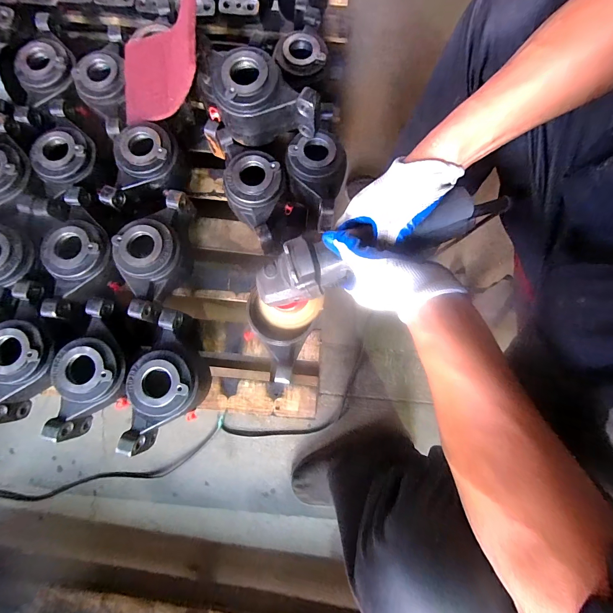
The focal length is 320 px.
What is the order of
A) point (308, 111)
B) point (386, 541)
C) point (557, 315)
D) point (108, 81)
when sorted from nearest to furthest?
point (386, 541) → point (557, 315) → point (308, 111) → point (108, 81)

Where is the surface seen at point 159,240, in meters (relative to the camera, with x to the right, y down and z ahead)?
(-0.242, -0.109, 0.528)

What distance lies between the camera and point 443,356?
0.263 meters

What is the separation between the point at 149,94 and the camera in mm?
585

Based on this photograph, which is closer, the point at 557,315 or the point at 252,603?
the point at 557,315

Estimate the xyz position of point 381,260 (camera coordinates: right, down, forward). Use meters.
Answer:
(0.074, -0.045, 0.315)

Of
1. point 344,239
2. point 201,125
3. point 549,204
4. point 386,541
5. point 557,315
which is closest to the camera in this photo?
point 386,541

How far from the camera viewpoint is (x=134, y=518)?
64.6 cm

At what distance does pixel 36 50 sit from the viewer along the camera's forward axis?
60.7cm

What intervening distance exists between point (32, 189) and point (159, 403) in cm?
45.5

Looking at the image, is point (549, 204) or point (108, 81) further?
point (108, 81)

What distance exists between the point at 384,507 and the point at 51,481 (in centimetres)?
72.7

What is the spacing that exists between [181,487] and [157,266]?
44.9cm

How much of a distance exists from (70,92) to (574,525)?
3.061 ft

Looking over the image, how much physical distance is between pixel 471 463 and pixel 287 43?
2.403ft

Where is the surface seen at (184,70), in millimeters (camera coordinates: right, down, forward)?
(-187, -362, 495)

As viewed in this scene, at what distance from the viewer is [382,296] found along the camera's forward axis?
340 mm

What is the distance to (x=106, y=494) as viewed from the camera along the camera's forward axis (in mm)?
653

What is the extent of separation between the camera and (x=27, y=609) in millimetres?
609

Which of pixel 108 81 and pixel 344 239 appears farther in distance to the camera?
pixel 108 81

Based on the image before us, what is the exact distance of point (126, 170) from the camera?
56.9 cm

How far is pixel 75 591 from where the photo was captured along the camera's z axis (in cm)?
62.5

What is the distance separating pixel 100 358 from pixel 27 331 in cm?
13.1
